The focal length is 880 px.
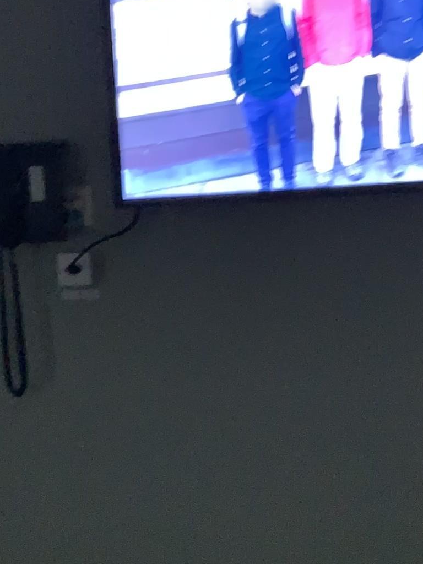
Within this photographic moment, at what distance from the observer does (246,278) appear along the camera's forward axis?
1886mm

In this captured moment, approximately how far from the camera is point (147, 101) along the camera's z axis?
5.91ft

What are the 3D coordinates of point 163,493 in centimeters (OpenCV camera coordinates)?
(-11, 47, 194)

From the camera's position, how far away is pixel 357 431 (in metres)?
1.89

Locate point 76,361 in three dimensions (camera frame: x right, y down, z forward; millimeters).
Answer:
(-297, 174, 1931)

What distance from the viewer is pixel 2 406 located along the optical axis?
6.40ft

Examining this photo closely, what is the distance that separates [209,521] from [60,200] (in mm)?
775

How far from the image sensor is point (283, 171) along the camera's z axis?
179 cm

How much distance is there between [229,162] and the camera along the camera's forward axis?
5.87 feet

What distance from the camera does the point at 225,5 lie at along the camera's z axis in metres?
1.77

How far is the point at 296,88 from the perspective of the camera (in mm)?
1774

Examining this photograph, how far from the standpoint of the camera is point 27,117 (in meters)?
1.89

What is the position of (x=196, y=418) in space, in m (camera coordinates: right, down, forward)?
(-0.03, 0.30, 1.92)
